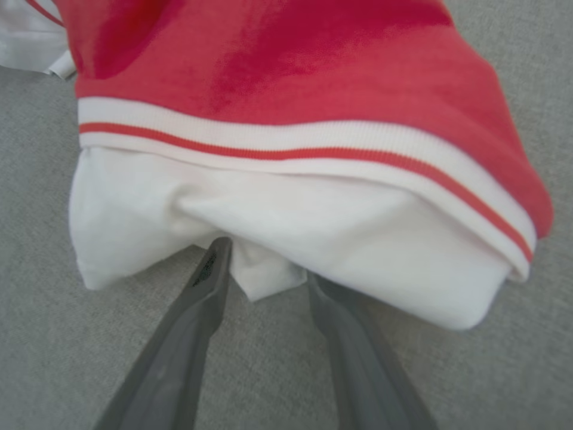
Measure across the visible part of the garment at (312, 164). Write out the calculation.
Actual size ≈ 13.0 cm
Edge pixels: (79, 164), (529, 164)
Size in the image = 529 - 79 = 450 px
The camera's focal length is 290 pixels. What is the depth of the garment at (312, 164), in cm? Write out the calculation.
Distance = focal length × actual size / size in the image = 290 × 13.0 / 450 = 8.4 cm
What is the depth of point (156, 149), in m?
0.092
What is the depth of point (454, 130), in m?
0.072
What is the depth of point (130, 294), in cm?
10.7
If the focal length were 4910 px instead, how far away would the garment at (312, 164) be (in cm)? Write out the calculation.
Distance = focal length × actual size / size in the image = 4910 × 13.0 / 450 = 141.8 cm
